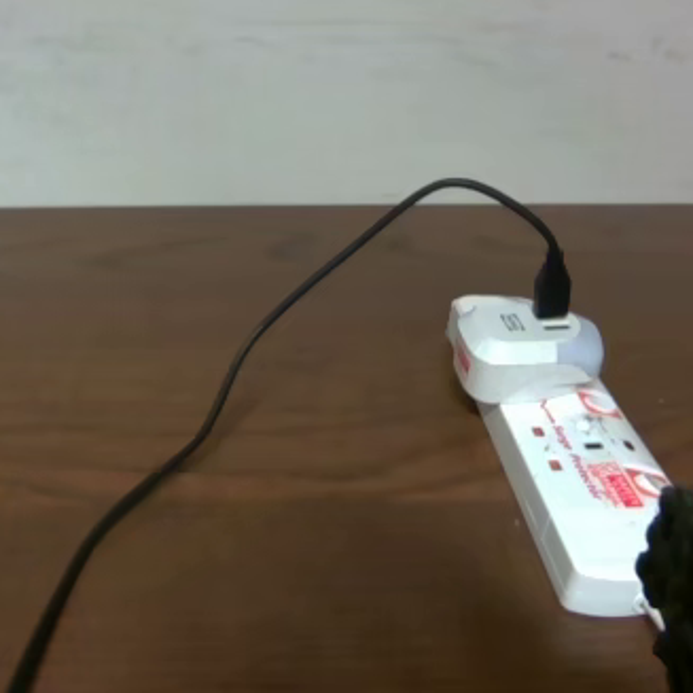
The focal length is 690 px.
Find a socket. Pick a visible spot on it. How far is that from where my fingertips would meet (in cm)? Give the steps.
Where the fingertips would meet: at (288, 560), depth ≈ 9.5 cm
Socket: at (577, 475), depth ≈ 29.7 cm
Forward = object depth - fingertip depth = 29.7 - 9.5 = 20.2 cm
Right of the fingertips ≈ 12.5 cm
Down from the fingertips ≈ 3.8 cm
Total distance = √(forward² + right² + down²) = √(20.2² + 12.5² + 3.8²) = 24.1 cm
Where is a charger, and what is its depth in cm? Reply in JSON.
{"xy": [552, 287], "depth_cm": 34.3}
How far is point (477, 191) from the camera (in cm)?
61.5
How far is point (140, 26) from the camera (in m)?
0.542
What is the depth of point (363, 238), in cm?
53.5
